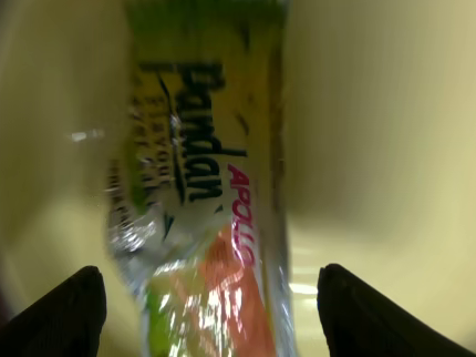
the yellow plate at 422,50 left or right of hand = right
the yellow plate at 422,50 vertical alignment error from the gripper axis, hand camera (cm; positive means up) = 5.6
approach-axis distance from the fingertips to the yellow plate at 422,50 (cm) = 3.0
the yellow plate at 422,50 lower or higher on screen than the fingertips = higher
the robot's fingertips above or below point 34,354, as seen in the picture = above
